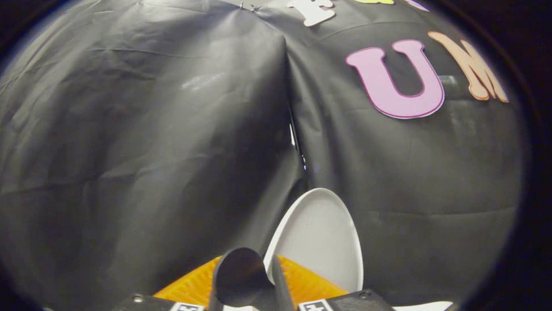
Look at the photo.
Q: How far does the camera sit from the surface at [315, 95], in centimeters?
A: 55.9 cm
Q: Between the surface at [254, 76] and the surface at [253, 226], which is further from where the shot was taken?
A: the surface at [254, 76]
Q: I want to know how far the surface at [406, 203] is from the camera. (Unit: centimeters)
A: 36.5 cm
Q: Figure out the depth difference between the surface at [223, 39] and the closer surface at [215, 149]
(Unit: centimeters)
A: 17.8 cm
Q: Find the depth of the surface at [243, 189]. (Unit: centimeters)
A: 35.5 cm
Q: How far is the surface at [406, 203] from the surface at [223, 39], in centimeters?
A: 82.8 cm
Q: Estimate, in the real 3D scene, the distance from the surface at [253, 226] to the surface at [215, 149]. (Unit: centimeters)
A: 19.1 cm
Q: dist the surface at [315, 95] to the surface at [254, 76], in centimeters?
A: 20.3 cm
